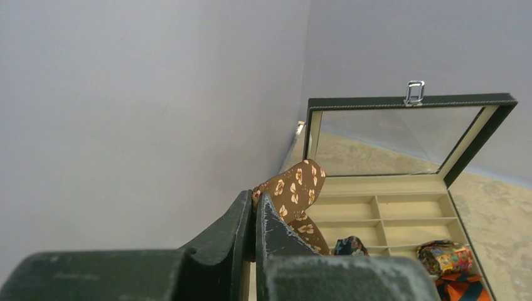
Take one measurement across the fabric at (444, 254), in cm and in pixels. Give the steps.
True size: about 6.2 cm
Edges: (442, 240), (447, 274)
Apparent size = sqrt((447 - 442)^2 + (274 - 240)^2) = 34 px
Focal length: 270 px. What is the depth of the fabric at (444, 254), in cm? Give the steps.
Depth = focal length * true size / apparent size = 270 * 6.2 / 34 = 49.2 cm
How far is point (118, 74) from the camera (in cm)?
18.4
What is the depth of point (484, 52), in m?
0.487
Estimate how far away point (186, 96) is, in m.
0.261
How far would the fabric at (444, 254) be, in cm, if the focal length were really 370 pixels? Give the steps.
Depth = focal length * true size / apparent size = 370 * 6.2 / 34 = 67.5 cm
